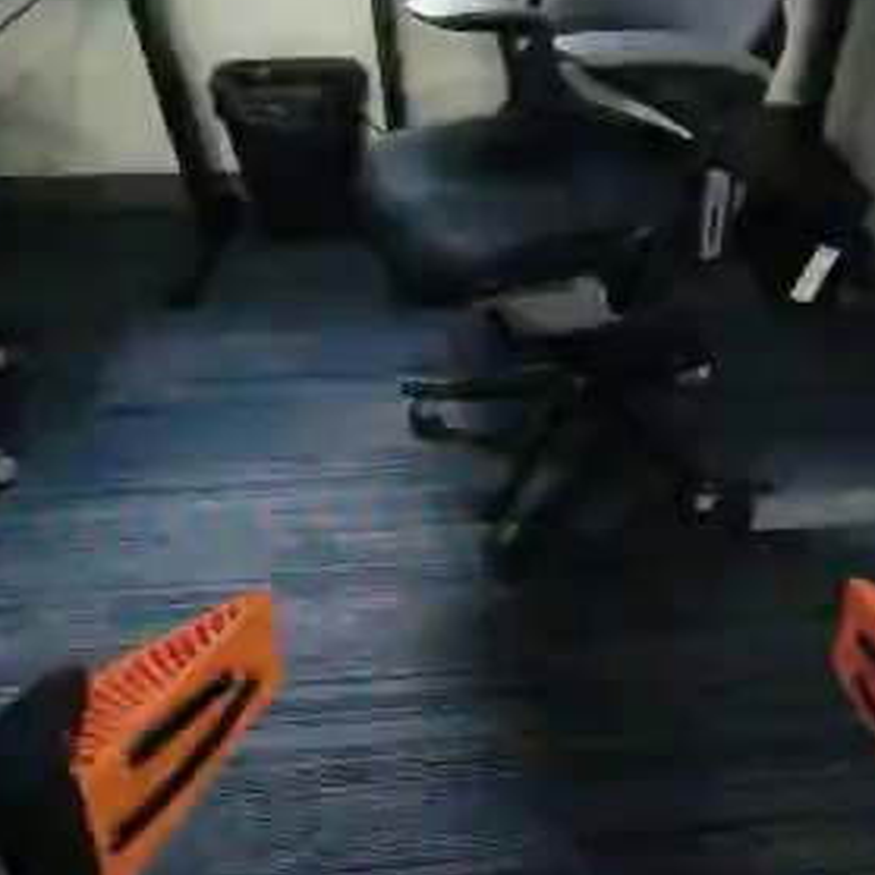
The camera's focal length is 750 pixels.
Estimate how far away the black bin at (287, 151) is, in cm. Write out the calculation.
Physical size: about 45.4 cm
Endpoints: (287, 58), (287, 240)
Size in the image = 240 - 58 = 182 px
Depth = focal length * physical size / size in the image = 750 * 45.4 / 182 = 187.1 cm
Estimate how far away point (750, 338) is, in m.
1.732
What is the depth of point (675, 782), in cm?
96.2
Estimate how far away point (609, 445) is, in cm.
142.9
